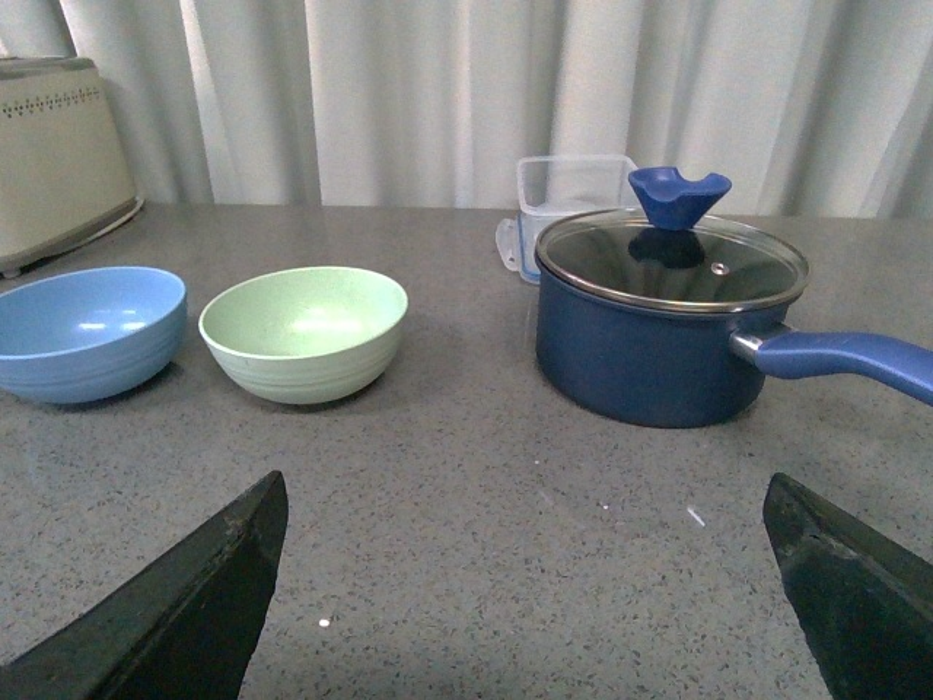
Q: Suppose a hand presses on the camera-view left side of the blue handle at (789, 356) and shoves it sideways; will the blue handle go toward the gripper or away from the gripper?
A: Away from the gripper.
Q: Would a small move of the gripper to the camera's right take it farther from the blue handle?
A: No.
